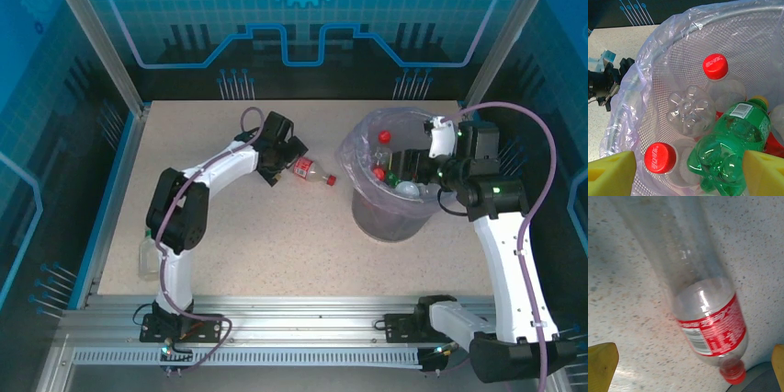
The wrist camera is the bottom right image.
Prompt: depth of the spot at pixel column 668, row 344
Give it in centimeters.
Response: around 18.0 centimeters

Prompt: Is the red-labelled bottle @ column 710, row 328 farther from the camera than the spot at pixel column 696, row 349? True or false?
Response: false

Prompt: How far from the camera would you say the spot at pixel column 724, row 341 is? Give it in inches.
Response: around 5.1 inches

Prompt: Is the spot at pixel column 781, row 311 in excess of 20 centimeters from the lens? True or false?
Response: true

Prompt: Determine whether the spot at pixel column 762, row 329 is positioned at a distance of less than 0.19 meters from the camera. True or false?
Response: false

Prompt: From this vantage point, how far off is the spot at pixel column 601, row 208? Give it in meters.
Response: around 0.120 meters

